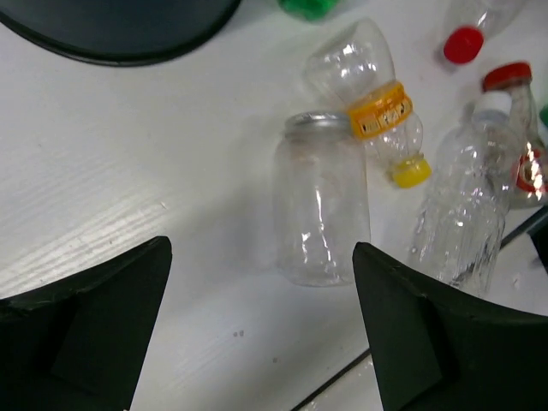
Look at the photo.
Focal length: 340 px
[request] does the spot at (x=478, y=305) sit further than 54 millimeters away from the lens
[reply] yes
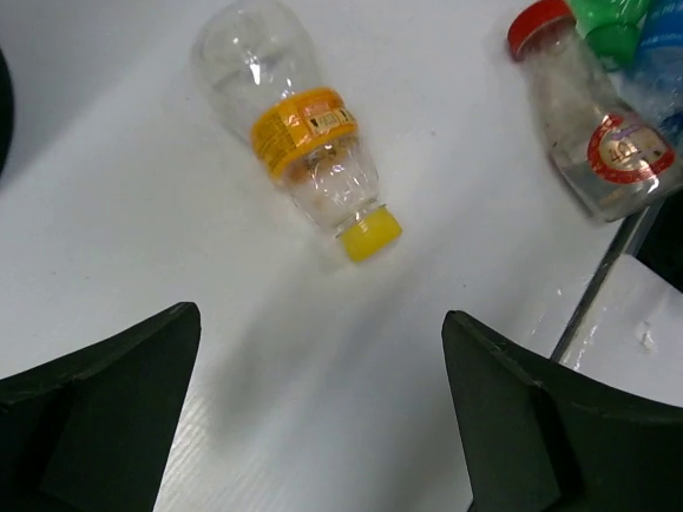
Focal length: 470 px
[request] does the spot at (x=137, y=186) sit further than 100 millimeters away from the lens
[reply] yes
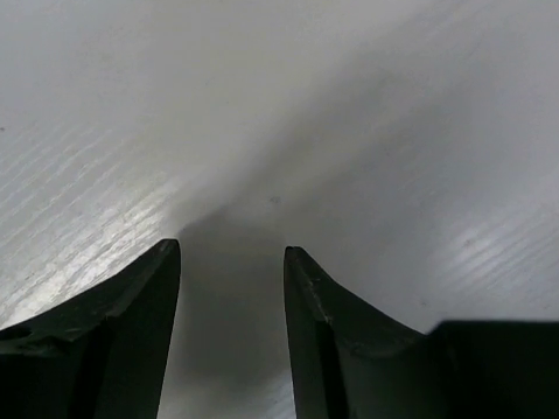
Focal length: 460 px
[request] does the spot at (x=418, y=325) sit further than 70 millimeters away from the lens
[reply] yes
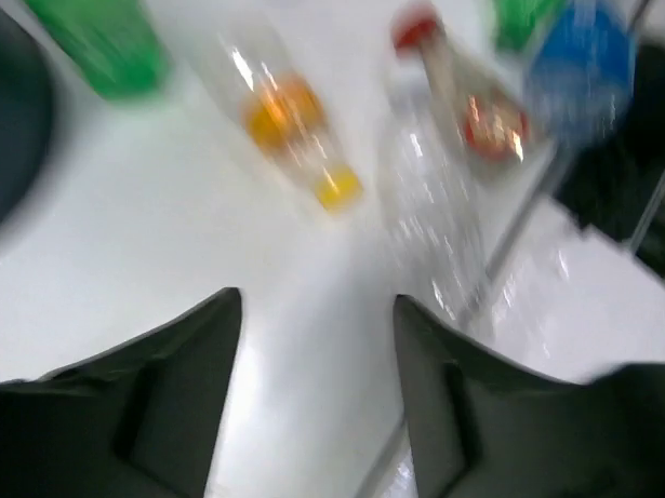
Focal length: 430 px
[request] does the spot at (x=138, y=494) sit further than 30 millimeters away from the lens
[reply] yes
